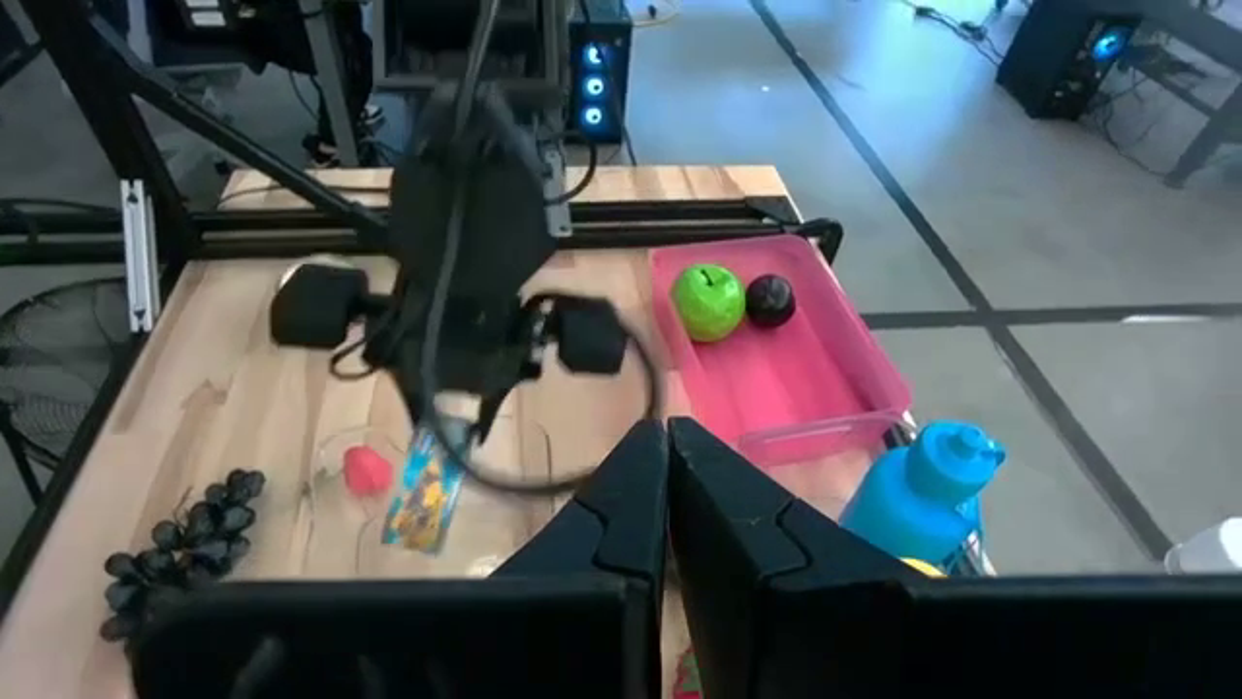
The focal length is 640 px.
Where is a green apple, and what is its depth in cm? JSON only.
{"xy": [709, 292], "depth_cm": 64.4}
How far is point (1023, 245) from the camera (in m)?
2.40
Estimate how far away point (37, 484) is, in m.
1.19
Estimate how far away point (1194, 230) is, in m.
2.56
